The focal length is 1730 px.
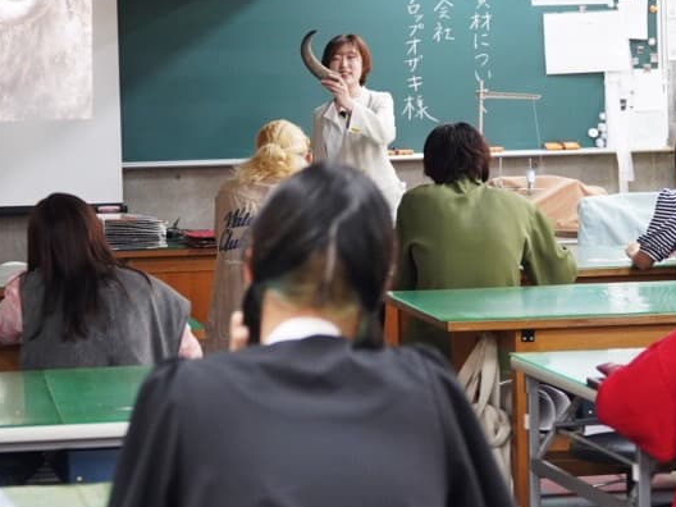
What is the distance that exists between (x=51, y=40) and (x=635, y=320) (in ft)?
17.4

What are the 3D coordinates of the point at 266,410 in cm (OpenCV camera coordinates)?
(-7, 16, 181)

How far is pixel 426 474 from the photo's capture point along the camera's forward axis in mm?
1849

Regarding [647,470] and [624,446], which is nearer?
[647,470]

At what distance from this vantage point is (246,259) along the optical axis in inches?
78.9

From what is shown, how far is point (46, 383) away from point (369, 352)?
214cm

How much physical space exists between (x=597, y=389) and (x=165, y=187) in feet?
20.7

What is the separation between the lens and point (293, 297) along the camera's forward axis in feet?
6.21

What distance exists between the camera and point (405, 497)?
5.96ft

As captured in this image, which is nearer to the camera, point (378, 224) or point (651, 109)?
point (378, 224)

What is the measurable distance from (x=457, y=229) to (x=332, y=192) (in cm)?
337

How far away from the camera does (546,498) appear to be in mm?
5820

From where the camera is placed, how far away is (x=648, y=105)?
999 centimetres

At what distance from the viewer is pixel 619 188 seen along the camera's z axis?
9986 millimetres

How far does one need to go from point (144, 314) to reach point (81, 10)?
537cm

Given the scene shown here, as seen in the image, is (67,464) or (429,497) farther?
(67,464)

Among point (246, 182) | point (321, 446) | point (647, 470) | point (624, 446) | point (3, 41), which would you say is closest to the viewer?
point (321, 446)

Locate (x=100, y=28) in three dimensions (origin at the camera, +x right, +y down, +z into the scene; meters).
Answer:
(-1.28, -1.21, 9.32)

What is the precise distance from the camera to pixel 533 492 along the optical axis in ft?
13.2

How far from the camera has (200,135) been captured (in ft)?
31.3

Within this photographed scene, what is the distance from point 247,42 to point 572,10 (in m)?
1.87

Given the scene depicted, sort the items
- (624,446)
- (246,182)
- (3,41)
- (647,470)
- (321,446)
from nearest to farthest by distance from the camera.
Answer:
(321,446) < (647,470) < (624,446) < (246,182) < (3,41)

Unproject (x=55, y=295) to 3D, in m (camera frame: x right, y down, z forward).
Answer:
(-0.69, 0.10, 4.20)
